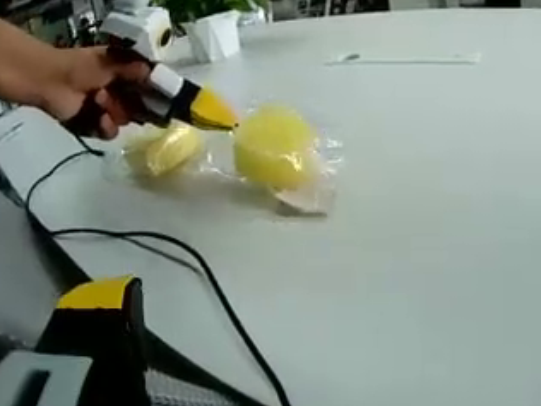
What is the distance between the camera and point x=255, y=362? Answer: 197 mm
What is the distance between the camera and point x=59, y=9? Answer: 4876 mm
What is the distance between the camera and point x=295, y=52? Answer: 839 mm
